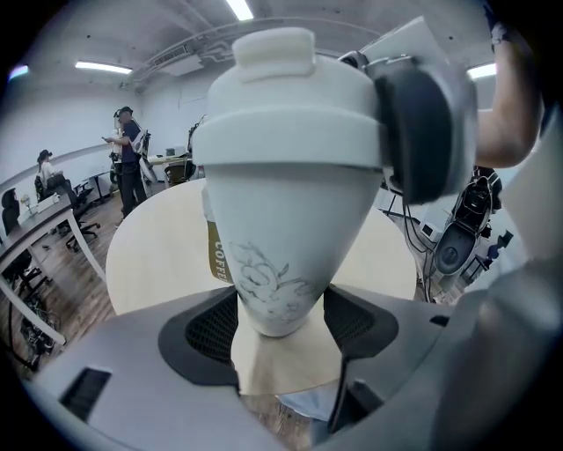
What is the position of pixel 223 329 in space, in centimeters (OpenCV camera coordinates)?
(-3.4, 6.3, 6.3)

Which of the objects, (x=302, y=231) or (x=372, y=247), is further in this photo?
(x=372, y=247)

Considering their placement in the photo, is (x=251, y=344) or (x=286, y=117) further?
(x=251, y=344)

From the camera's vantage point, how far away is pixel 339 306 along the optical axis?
2.64 inches

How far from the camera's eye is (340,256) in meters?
0.054

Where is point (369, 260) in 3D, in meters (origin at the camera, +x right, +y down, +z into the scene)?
(0.182, 0.078, 0.239)

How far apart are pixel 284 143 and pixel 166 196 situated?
62.0 cm

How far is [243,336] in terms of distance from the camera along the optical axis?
0.116 metres

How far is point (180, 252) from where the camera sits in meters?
0.212

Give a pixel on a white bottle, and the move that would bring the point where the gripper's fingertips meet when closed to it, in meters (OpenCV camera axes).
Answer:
(280,237), offset (-0.008, -0.049, -0.069)

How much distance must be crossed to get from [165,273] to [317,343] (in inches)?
9.33

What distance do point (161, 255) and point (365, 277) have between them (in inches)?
14.72

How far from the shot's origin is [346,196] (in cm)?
3.5

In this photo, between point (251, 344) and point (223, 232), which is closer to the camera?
point (223, 232)

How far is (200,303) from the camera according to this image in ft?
0.178

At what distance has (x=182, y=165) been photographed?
6.756 feet

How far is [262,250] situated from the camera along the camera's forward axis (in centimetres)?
4.5

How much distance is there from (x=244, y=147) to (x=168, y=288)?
0.742ft
